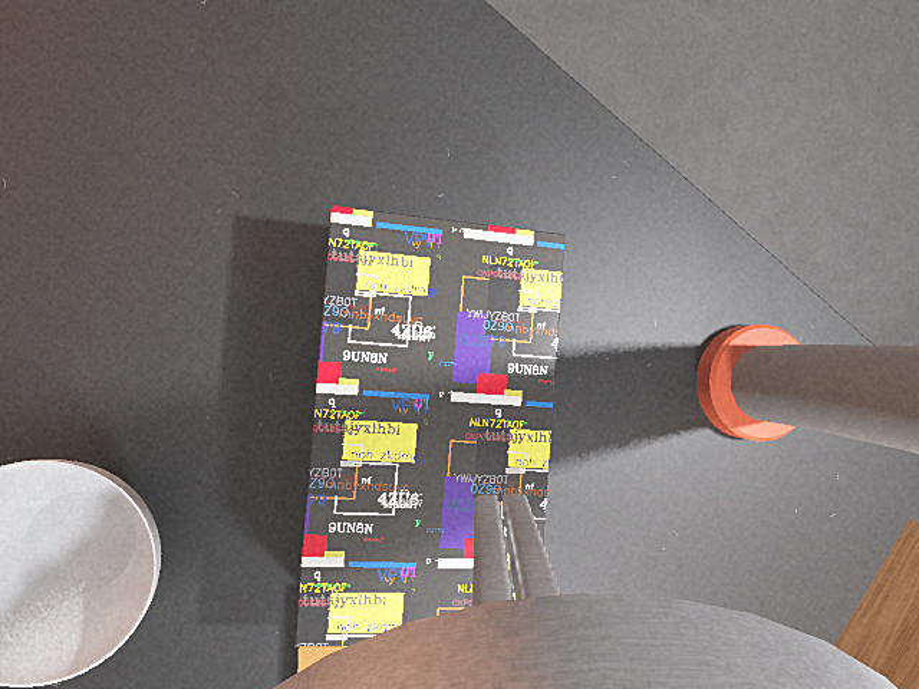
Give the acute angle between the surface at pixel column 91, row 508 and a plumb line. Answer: 90°
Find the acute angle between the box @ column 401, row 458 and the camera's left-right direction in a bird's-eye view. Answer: 86°
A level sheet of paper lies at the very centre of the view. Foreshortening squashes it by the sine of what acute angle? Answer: 79°
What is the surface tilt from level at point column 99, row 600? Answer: 48°
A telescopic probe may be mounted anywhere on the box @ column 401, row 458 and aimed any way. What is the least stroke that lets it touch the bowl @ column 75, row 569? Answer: 79 mm
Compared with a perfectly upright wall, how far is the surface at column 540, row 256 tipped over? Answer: 90°
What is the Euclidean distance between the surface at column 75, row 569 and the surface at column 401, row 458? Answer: 225 mm
